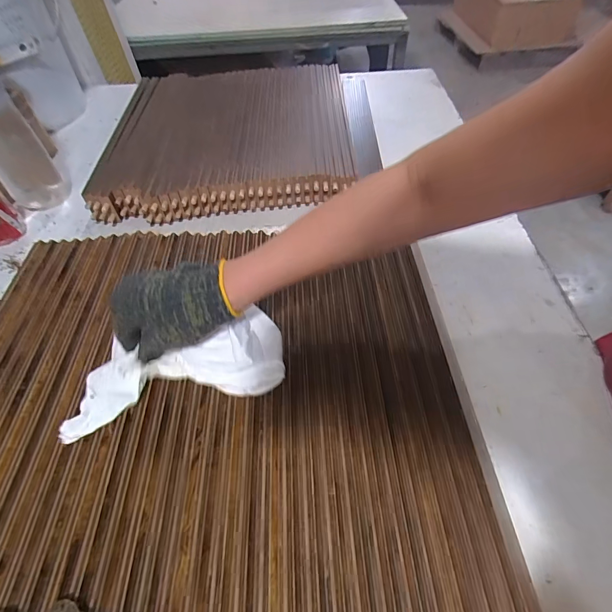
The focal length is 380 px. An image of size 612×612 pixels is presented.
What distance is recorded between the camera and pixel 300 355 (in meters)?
0.40

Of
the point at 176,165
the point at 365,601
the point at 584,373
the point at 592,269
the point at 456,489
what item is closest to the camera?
the point at 365,601

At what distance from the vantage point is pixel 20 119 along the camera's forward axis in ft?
1.93

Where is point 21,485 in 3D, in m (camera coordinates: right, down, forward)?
(-0.251, 0.159, 0.331)

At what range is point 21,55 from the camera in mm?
749

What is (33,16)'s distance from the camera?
76.6 centimetres

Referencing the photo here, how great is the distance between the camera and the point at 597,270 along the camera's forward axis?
161.2 cm

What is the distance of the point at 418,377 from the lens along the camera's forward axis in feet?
1.26

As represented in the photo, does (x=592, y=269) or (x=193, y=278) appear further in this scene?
(x=592, y=269)

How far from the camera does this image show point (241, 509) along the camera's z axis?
31.4 cm

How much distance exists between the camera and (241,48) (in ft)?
4.47

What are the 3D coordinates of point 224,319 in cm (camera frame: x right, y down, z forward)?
(-7.5, 1.2, 34.6)

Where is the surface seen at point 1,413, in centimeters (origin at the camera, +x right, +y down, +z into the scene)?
(-30.1, 10.7, 37.2)

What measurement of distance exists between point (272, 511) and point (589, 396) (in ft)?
1.18

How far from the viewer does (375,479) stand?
322mm

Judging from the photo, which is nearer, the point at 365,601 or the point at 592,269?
the point at 365,601

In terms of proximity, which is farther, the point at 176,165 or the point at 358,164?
the point at 358,164

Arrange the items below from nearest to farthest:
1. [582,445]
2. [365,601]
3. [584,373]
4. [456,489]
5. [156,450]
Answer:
[365,601], [456,489], [156,450], [582,445], [584,373]

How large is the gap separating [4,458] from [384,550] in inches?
13.65

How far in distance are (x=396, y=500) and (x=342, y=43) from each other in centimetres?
156.1

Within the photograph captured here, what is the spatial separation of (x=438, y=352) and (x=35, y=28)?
1001 mm

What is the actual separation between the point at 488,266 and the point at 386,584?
41.4cm

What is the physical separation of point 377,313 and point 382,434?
0.438ft
